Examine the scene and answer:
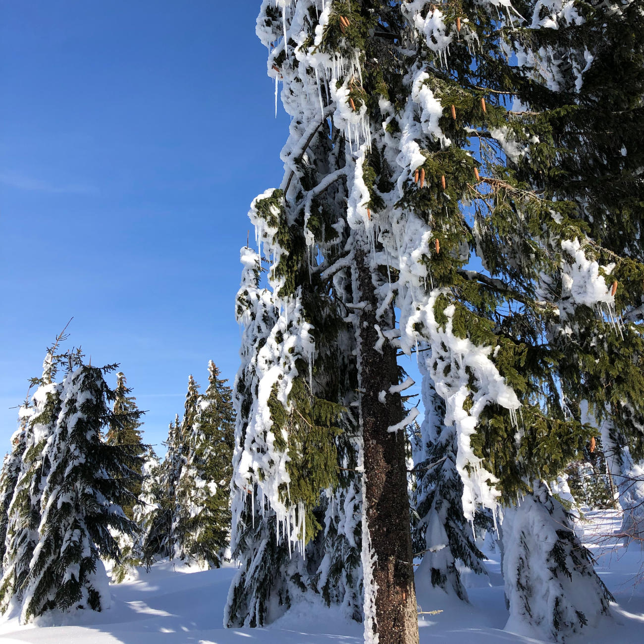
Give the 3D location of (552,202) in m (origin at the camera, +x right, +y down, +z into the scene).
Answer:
(2.38, -1.24, 4.75)

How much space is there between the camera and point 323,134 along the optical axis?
7242mm

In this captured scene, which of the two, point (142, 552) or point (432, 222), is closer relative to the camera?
point (432, 222)

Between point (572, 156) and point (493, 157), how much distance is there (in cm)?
147

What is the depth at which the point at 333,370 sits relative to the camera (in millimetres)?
6188

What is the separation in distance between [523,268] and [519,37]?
333 cm

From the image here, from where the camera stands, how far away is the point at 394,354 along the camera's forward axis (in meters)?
5.89

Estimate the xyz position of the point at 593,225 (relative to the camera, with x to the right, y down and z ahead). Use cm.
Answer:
(357, -127, 604)

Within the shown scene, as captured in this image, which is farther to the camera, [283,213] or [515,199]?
[283,213]

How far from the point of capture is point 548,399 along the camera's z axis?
485cm

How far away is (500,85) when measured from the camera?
6281 mm

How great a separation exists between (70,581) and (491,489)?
14.3 meters

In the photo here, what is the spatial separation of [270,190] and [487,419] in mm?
3987

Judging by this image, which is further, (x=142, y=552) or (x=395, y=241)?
(x=142, y=552)

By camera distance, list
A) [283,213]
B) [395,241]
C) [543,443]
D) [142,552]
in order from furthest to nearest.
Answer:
[142,552]
[283,213]
[395,241]
[543,443]

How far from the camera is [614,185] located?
221 inches

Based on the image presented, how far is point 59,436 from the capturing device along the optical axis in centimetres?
1533

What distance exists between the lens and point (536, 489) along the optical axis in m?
8.29

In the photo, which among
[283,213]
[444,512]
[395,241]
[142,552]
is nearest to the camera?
[395,241]

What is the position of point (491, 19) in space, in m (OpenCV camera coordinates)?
(2.22, -3.96, 6.01)

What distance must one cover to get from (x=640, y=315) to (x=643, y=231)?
4.70ft

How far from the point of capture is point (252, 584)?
1118cm

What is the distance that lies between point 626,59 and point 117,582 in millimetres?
31475
